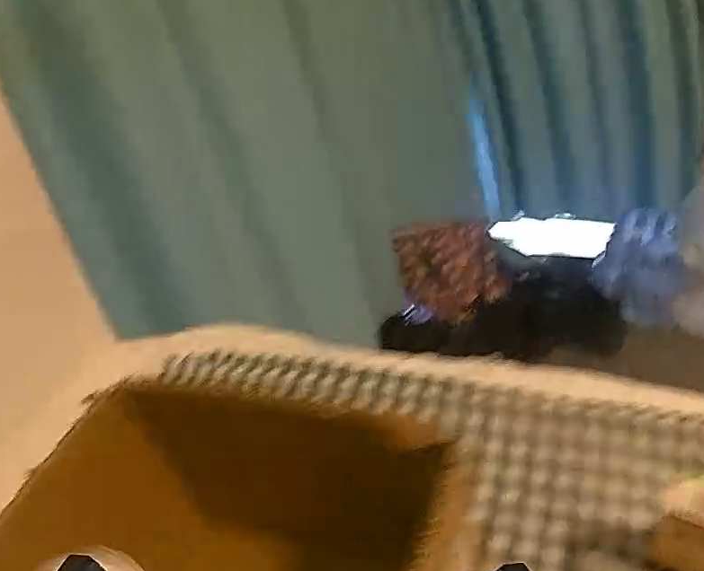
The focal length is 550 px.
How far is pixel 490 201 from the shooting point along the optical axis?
6.225 ft

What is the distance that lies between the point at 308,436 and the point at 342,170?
92.3cm

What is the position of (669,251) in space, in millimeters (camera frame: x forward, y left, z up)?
(1274, -821, 129)

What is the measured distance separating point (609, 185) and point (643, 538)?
5.437 ft

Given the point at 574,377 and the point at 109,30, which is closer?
the point at 574,377

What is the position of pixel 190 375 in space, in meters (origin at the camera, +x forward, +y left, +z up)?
(0.494, 0.150, -0.081)

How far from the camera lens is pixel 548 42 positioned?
1.567m

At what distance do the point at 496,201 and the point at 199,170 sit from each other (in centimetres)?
134.3

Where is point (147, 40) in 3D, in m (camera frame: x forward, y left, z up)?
(0.682, 0.266, 0.355)

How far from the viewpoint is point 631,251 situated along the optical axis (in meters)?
1.324

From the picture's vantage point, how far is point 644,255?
1298mm

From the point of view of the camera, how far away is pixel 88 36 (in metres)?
0.602

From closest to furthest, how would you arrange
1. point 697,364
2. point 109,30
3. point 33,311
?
point 33,311 < point 109,30 < point 697,364

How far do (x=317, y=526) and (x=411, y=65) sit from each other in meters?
1.336

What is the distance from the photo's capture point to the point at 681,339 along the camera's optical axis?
1248mm

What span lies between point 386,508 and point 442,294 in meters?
1.218

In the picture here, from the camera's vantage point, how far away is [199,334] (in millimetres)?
559

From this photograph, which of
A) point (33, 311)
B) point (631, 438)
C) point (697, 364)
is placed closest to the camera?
point (631, 438)

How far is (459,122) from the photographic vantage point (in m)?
1.677

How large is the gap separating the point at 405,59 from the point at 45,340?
116.3 centimetres

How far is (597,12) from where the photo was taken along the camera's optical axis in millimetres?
1443

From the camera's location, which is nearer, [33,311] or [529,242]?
[33,311]

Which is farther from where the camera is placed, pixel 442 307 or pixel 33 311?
pixel 442 307
